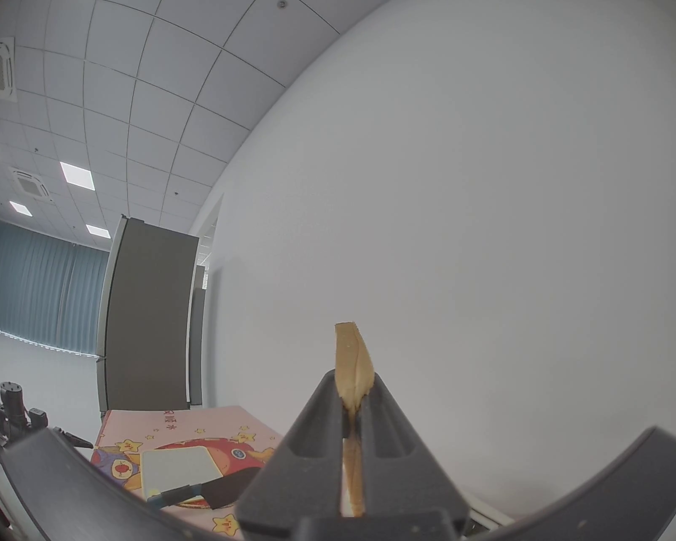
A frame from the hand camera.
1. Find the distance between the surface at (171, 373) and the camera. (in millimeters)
1015 mm.
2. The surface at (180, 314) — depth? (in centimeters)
113.0 cm.
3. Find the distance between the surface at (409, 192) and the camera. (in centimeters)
46.2 cm.
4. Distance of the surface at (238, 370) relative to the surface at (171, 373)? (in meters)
0.485 m.
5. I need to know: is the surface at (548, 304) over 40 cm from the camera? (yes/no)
No.
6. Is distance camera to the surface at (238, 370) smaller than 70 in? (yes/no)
Yes.
